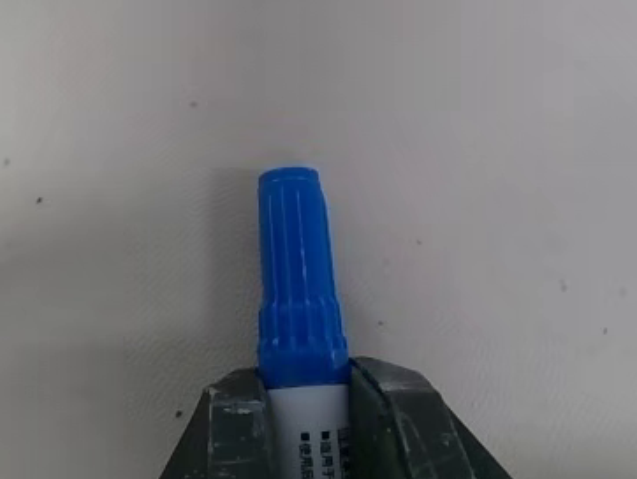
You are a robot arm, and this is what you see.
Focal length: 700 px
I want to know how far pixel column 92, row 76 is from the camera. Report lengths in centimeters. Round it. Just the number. 12
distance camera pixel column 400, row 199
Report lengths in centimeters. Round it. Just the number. 12
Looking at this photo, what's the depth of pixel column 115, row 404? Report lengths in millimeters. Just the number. 109
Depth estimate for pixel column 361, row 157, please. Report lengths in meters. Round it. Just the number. 0.12
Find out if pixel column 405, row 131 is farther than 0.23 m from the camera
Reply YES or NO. NO
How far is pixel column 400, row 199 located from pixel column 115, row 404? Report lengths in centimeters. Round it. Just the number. 6
